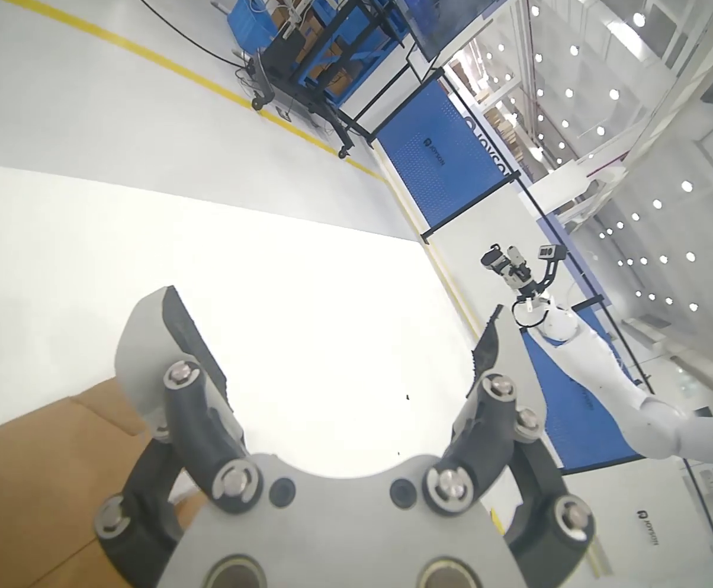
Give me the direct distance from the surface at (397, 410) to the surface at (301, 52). 8.6 ft
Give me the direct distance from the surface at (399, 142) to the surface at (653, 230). 17.9 ft
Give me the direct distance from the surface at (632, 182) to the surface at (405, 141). 16.3 ft
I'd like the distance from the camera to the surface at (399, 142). 11.6 ft
